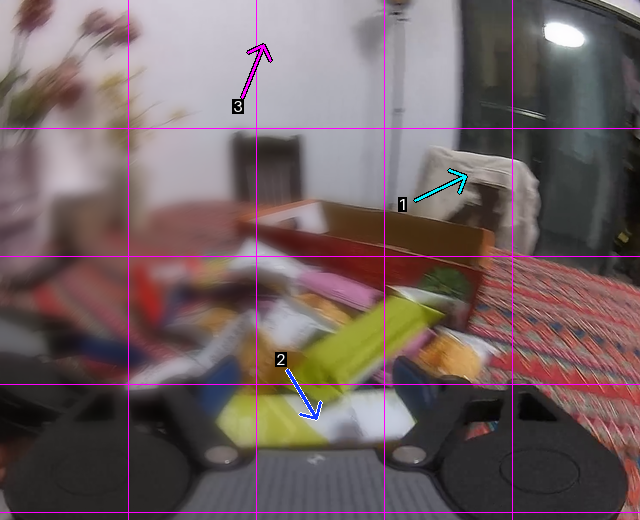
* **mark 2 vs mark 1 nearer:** Mark 2.
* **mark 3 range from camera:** 102 centimetres.
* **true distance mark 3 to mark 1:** 95 centimetres.
